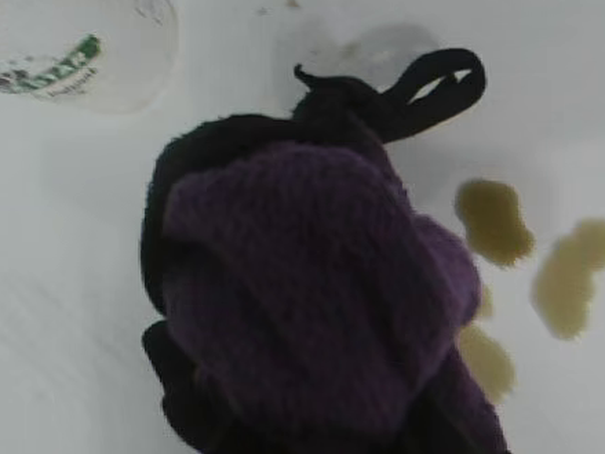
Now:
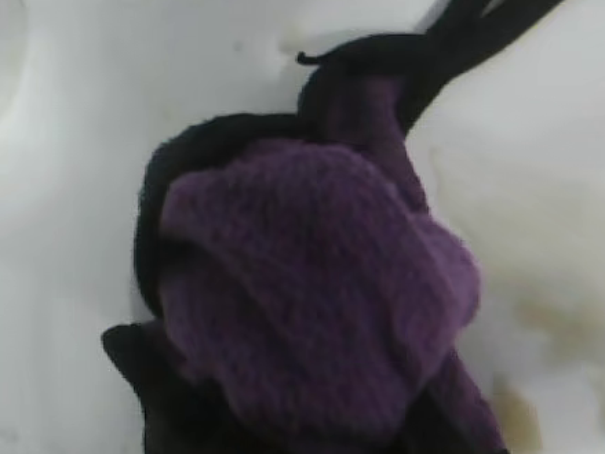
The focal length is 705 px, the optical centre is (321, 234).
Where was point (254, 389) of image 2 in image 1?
moved
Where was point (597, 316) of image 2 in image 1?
[532, 241]
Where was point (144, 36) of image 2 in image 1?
[253, 43]
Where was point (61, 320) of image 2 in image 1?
hidden
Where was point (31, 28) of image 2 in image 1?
[180, 34]
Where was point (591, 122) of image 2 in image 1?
[541, 115]
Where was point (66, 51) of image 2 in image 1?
[202, 50]
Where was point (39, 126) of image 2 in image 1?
[182, 99]
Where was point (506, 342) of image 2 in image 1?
[473, 254]
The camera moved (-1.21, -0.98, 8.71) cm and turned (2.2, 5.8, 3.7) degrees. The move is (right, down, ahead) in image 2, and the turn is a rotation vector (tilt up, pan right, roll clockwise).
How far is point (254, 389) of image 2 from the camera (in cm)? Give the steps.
Match in image 1: it moved, so can't triangulate
Depth by eye: about 9.1 cm
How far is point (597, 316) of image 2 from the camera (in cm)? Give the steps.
Match in image 1: (532, 241)
Lens distortion: small
With the camera's turn undone = (532, 241) rotated by (-2.2, -5.8, -3.7) degrees = (457, 257)
Disparity in x = 457 - 597 = -140 px
Pixels from centre = 457 - 321 = 136 px
Depth = (focal length * move right - pixels from centre * move ahead) / disparity = (705 * (-1.21) - 136 * 8.71) / (-140) = (-853.05 - 1184.56) / (-140) = -2037.61 / (-140) = 14.6 cm
